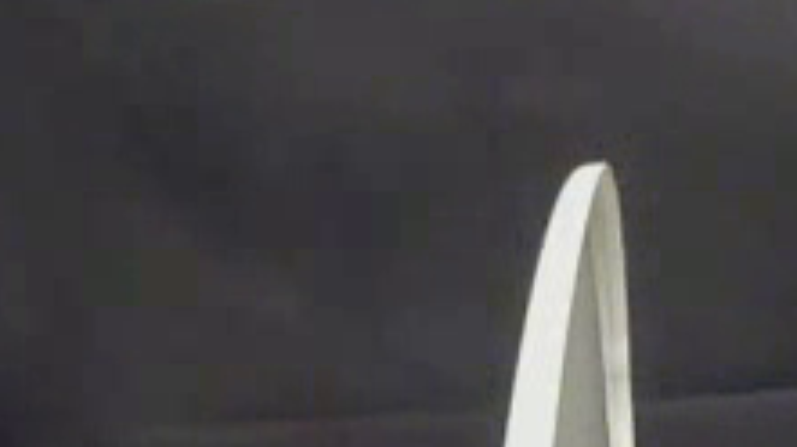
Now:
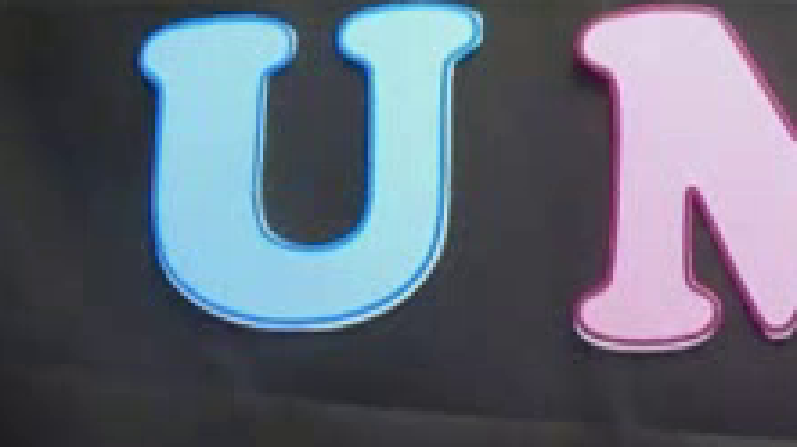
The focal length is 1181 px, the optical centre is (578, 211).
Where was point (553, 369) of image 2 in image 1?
out of view
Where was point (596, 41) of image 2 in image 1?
out of view
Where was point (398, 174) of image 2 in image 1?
out of view
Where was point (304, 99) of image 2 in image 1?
out of view
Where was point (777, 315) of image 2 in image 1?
out of view
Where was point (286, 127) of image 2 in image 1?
out of view
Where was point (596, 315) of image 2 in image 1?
out of view
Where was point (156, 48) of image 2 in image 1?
out of view
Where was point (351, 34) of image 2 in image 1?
out of view
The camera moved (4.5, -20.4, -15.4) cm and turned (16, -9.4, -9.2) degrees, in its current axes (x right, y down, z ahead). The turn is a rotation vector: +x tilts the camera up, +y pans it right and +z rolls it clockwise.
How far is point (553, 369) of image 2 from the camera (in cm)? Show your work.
Match in image 1: out of view, so can't triangulate
Depth by eye ≈ 91.4 cm
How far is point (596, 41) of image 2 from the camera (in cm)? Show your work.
Match in image 1: out of view, so can't triangulate
Depth by eye ≈ 95.5 cm
